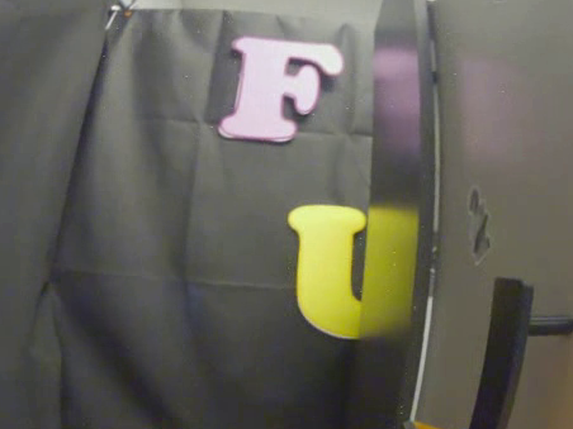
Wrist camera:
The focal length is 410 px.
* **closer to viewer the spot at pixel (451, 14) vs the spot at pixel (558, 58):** spot at pixel (558, 58)
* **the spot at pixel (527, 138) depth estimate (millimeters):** 225
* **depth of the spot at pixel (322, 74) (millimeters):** 1008
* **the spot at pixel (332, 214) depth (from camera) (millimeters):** 887
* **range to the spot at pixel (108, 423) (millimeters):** 747
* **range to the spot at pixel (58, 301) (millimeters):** 780
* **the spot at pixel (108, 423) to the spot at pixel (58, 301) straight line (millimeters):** 339
